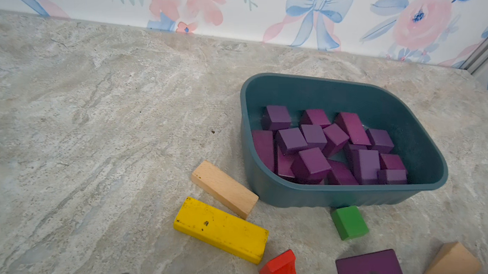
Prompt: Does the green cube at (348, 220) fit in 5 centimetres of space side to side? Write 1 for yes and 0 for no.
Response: 1

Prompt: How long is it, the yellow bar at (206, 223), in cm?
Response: 8.8 centimetres.

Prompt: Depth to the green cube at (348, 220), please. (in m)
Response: 0.266 metres.

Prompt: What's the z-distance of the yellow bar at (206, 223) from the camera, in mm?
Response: 230 millimetres.

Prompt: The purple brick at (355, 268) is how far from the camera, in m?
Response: 0.233 metres.

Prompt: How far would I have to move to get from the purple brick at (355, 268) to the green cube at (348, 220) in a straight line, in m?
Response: 0.048 metres.

